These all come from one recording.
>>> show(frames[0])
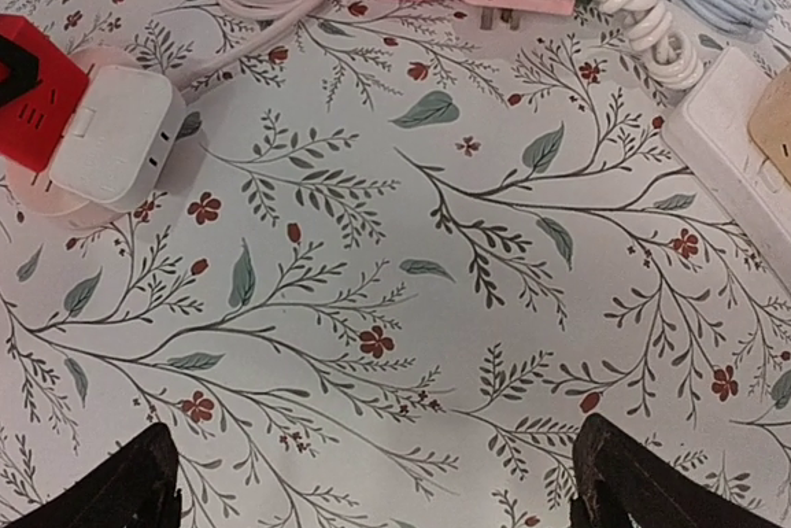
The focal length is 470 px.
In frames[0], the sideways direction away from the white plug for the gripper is right.
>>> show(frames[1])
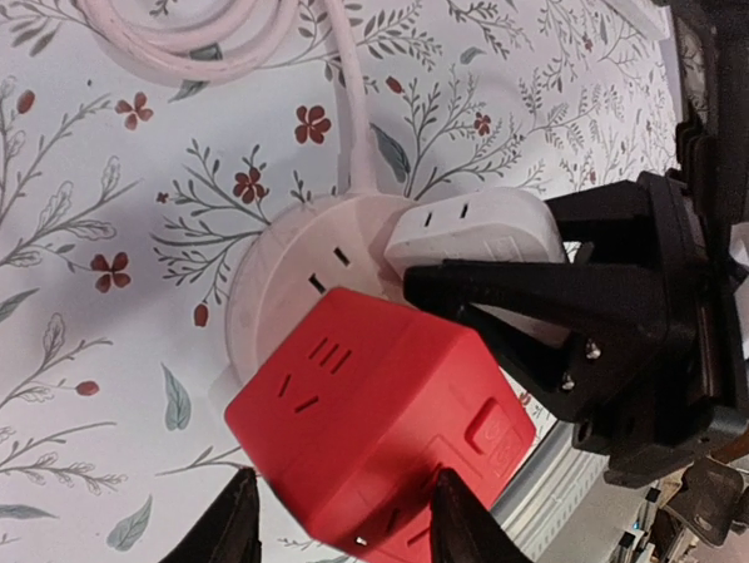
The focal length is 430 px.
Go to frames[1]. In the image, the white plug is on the right.
